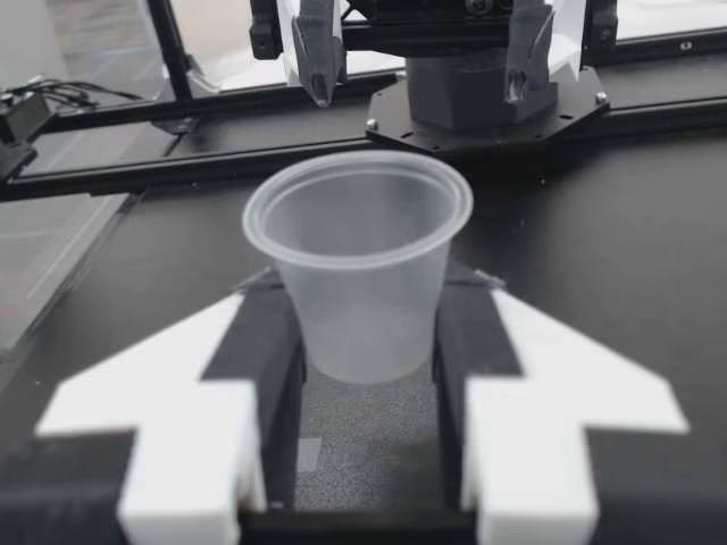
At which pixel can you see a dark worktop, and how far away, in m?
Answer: 636,227, 0.47 m
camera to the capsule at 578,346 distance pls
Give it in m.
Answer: not in this picture
